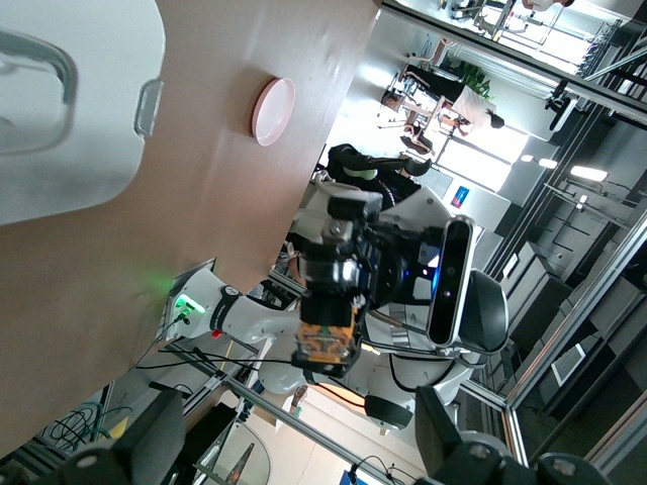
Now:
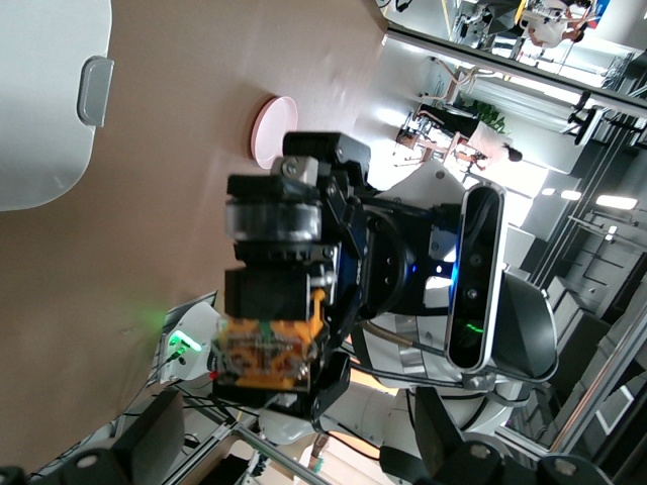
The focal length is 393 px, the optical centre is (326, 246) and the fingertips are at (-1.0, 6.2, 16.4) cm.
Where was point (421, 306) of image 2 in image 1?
[410, 298]
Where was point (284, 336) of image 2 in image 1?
[336, 334]
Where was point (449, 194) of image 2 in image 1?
[435, 217]
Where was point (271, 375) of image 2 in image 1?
[328, 355]
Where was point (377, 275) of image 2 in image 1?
[381, 279]
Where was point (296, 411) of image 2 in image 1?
[331, 373]
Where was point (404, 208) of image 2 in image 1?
[402, 233]
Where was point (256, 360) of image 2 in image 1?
[319, 346]
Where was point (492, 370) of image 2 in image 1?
[458, 345]
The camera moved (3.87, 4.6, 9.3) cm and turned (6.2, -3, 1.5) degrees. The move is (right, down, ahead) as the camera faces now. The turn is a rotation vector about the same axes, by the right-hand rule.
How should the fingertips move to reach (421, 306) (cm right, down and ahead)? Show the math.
Same point in image 1: (410, 298)
Lens distortion: small
With the camera's turn undone = (410, 298) rotated by (-6.2, 3, -1.5) degrees = (436, 340)
Shift in y = 340 - 306 = 34 px
Pixels from centre = 340 - 246 = 94 px
Depth = (focal length · move down - pixels from centre · move ahead) / shift = (393 · 4.6 - 94 · 9.3) / 34 = (1807.8 - 874.2) / 34 = 933.6 / 34 = 27.5 cm
Right of the camera = (x - centre x) · depth / focal length = (421 - 326) · 27.5 / 393 = 6.6 cm
Down from the camera = (y - centre y) · depth / focal length = (306 - 246) · 27.5 / 393 = 4.2 cm
Offset = (right, down, depth) - fingertips = (6.6, 4.2, 27.5) - (-1.0, 6.2, 16.4) = (7.6, -2.0, 11.1) cm
Would closing now pinch that exact spot? no
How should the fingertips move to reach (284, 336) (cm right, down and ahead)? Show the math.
Same point in image 1: (336, 334)
Lens distortion: small
With the camera's turn undone = (336, 334) rotated by (-6.2, 3, -1.5) degrees = (360, 380)
Shift in x = 360 - 284 = 76 px
Pixels from centre = 360 - 326 = 34 px
Depth = (focal length · move right - pixels from centre · move ahead) / shift = (393 · 3.87 - 34 · 9.3) / 76 = (1520.91 - 316.2) / 76 = 1204.71 / 76 = 15.9 cm
Right of the camera = (x - centre x) · depth / focal length = (284 - 326) · 15.9 / 393 = -1.7 cm
Down from the camera = (y - centre y) · depth / focal length = (336 - 246) · 15.9 / 393 = 3.6 cm
Offset = (right, down, depth) - fingertips = (-1.7, 3.6, 15.9) - (-1.0, 6.2, 16.4) = (-0.7, -2.6, -0.5) cm
Would closing now pinch that exact spot? no
